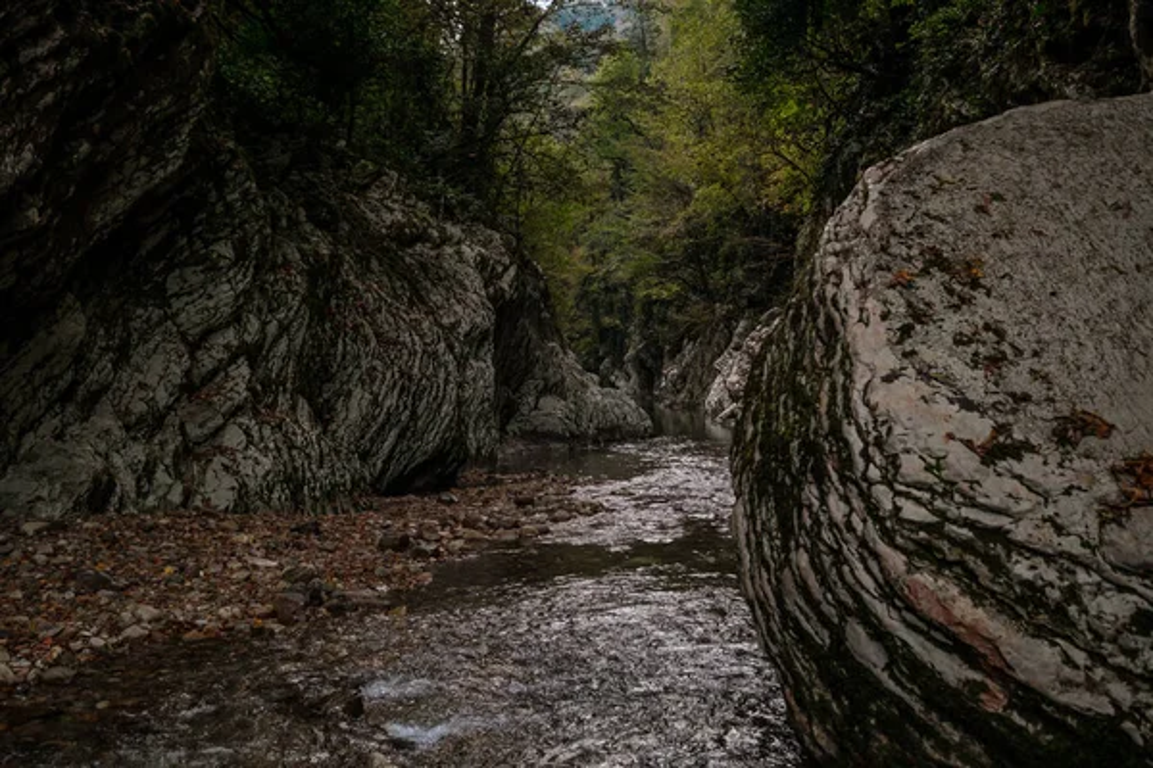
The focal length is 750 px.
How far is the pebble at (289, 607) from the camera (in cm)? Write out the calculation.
Edge pixels: (273, 607), (305, 607)
True size ≈ 23.9 cm
Apparent size = 305 - 273 = 32 px
Distance = focal length × true size / apparent size = 750 × 23.9 / 32 = 560.2 cm
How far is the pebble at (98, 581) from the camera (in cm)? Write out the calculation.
Edge pixels: (75, 581), (113, 581)
True size ≈ 27.9 cm
Apparent size = 113 - 75 = 38 px
Distance = focal length × true size / apparent size = 750 × 27.9 / 38 = 550.7 cm
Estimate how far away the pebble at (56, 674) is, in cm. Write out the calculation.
Edge pixels: (40, 674), (75, 674)
True size ≈ 19.7 cm
Apparent size = 75 - 40 = 35 px
Distance = focal length × true size / apparent size = 750 × 19.7 / 35 = 422.1 cm
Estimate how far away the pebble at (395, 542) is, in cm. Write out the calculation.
Edge pixels: (377, 541), (413, 541)
True size ≈ 37.3 cm
Apparent size = 413 - 377 = 36 px
Distance = focal length × true size / apparent size = 750 × 37.3 / 36 = 777.1 cm
